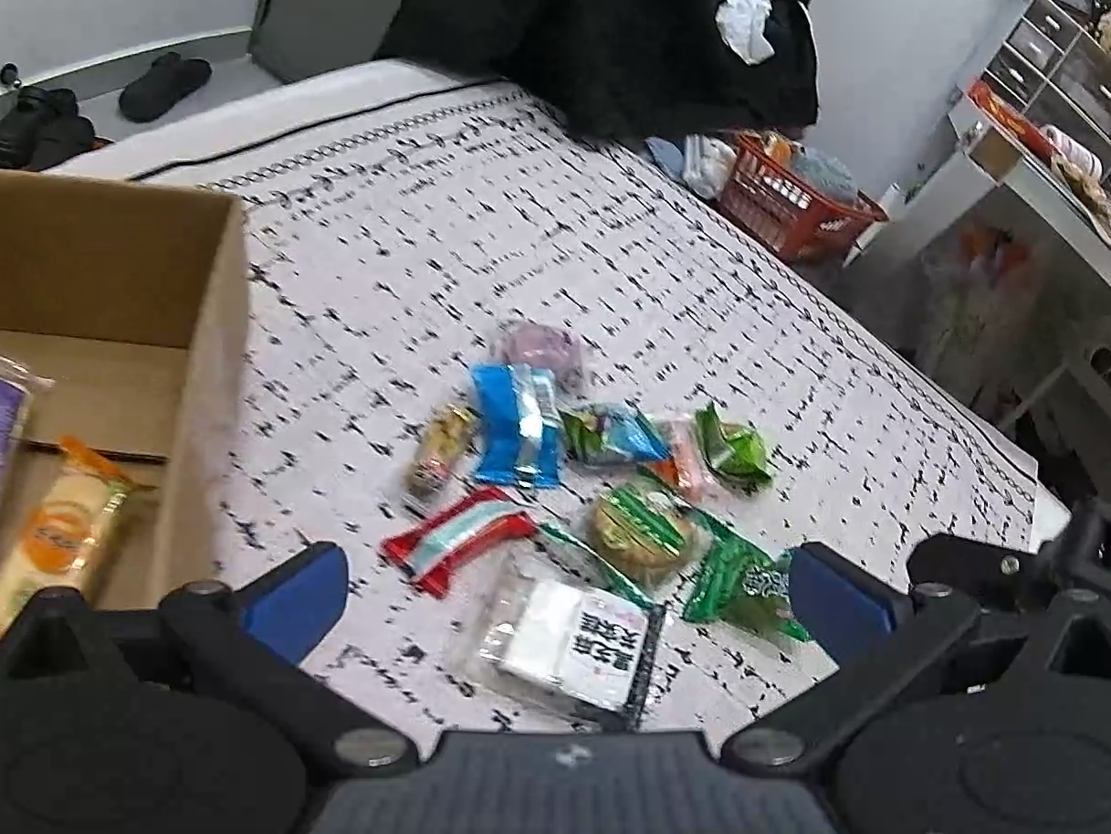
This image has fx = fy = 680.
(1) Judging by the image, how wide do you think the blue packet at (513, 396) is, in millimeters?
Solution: 40 mm
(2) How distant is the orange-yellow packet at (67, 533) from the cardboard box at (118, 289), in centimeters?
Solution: 12.4 cm
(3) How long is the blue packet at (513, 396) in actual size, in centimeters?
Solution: 6.5 cm
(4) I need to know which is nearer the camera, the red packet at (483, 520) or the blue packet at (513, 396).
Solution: the red packet
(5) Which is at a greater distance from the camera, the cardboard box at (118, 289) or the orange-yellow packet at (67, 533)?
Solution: the cardboard box
